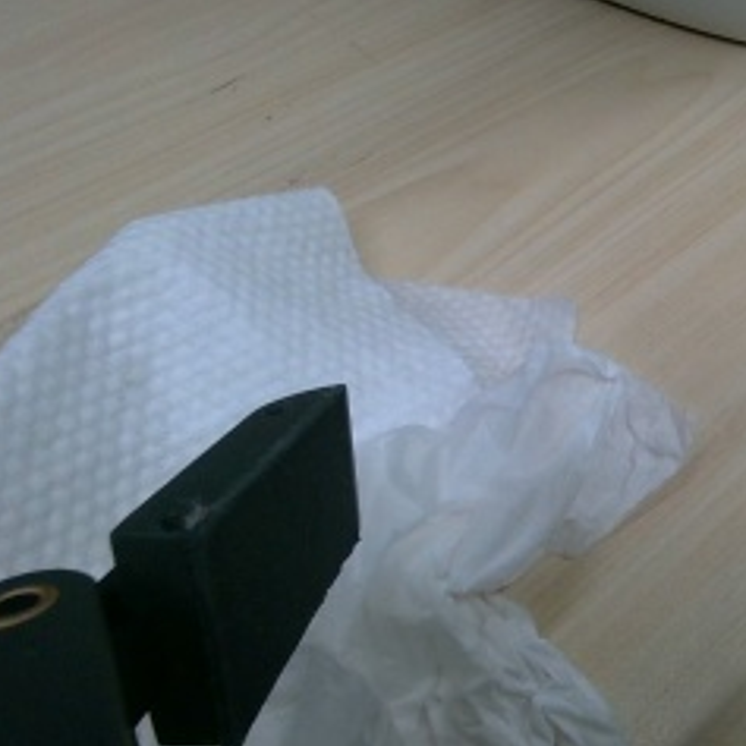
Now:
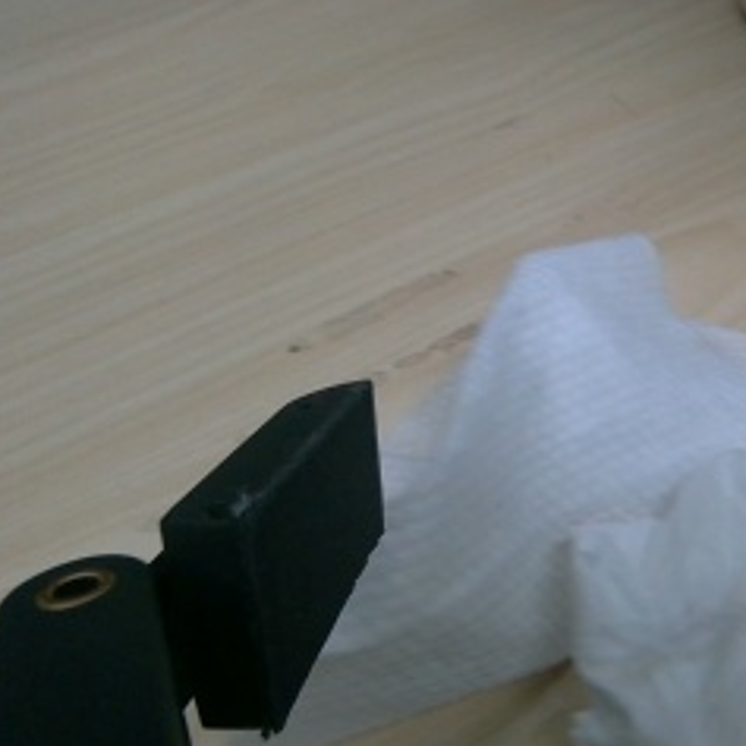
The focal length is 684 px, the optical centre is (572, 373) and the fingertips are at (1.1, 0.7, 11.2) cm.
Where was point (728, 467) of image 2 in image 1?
[386, 449]
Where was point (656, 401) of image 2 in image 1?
[306, 379]
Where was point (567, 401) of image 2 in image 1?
[181, 393]
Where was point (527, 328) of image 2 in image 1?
[115, 309]
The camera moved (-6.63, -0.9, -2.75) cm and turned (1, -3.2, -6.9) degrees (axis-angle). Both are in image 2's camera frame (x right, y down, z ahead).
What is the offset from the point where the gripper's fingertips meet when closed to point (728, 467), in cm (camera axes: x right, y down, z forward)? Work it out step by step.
In image 1: (386, 449)
Lens distortion: small
With the camera's turn undone = (386, 449) rotated by (-1, 3.2, 6.9) degrees = (418, 440)
Disparity in x = 418 − 728 = -310 px
Pixels from centre = 418 − 572 = -154 px
Depth = (focal length × move right − pixels from centre × move ahead) / disparity = (684 × (-6.63) − (-154) × (-2.75)) / (-310) = (-4534.92 − 423.5) / (-310) = -4958.42 / (-310) = 16.0 cm
Right of the camera = (x − centre x) × depth / focal length = (728 − 572) × 16.0 / 684 = 3.6 cm
Down from the camera = (y − centre y) × depth / focal length = (467 − 373) × 16.0 / 684 = 2.2 cm
Offset = (right, down, depth) − fingertips = (3.6, 2.2, 16.0) − (1.1, 0.7, 11.2) = (2.5, 1.5, 4.8) cm
Would closing now pinch that exact spot? no
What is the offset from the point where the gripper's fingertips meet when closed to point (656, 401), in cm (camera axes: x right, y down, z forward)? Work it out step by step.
In image 1: (306, 379)
Lens distortion: small
With the camera's turn undone = (306, 379) rotated by (-1, 3.2, 6.9) degrees = (349, 362)
Disparity in x = 349 − 656 = -307 px
Pixels from centre = 349 − 572 = -223 px
Depth = (focal length × move right − pixels from centre × move ahead) / disparity = (684 × (-6.63) − (-223) × (-2.75)) / (-307) = (-4534.92 − 613.25) / (-307) = -5148.17 / (-307) = 16.8 cm
Right of the camera = (x − centre x) × depth / focal length = (656 − 572) × 16.8 / 684 = 2.1 cm
Down from the camera = (y − centre y) × depth / focal length = (401 − 373) × 16.8 / 684 = 0.7 cm
Offset = (right, down, depth) − fingertips = (2.1, 0.7, 16.8) − (1.1, 0.7, 11.2) = (1.0, 0.0, 5.6) cm
Would closing now pinch that exact spot? no
